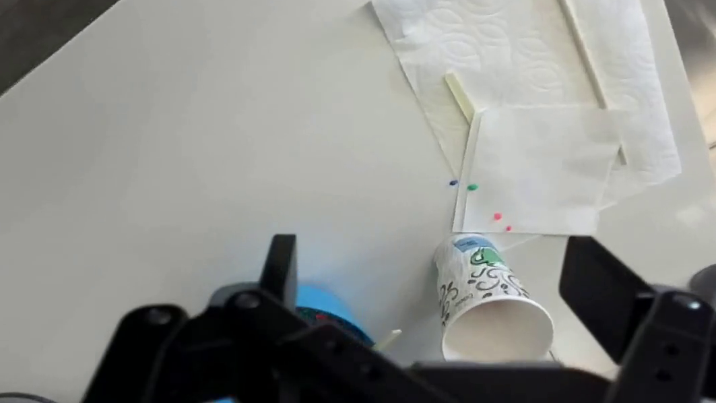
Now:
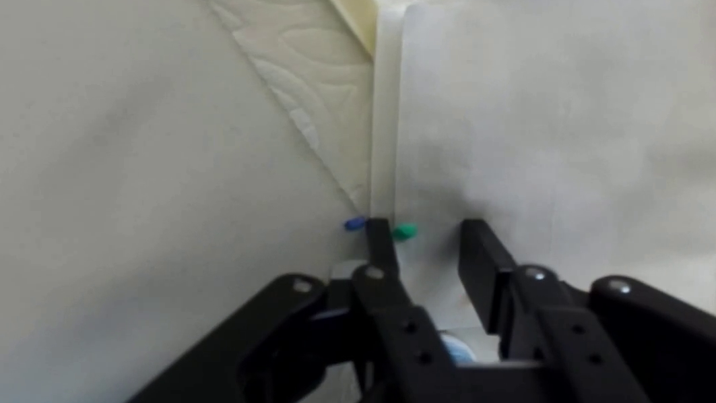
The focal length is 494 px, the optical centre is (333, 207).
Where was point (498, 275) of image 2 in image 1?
on the gripper
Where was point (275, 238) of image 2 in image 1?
[422, 186]
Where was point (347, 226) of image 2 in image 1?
[450, 183]
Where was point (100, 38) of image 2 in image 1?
[383, 112]
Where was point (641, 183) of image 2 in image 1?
[563, 175]
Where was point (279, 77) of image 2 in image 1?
[437, 128]
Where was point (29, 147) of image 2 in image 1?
[347, 145]
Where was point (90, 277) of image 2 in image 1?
[350, 196]
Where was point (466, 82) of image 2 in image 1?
[500, 134]
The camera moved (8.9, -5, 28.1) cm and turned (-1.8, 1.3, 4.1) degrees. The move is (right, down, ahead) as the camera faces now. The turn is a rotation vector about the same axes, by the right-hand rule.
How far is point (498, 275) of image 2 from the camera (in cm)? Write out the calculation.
Same point in image 1: it moves with the camera, so can't triangulate
Depth by eye ≈ 14.3 cm
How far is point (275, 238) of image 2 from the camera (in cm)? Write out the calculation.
Same point in image 1: (422, 186)
Lens distortion: small
With the camera's turn undone = (422, 186) rotated by (1.8, -1.3, -4.1) degrees = (408, 165)
Disparity in x = 408 - 275 = 133 px
Pixels from centre = 408 - 333 = 75 px
Depth = (focal length * move right - pixels from centre * move ahead) / disparity = (494 * 8.9 - 75 * 28.1) / 133 = (4396.6 - 2107.5) / 133 = 2289.1 / 133 = 17.2 cm
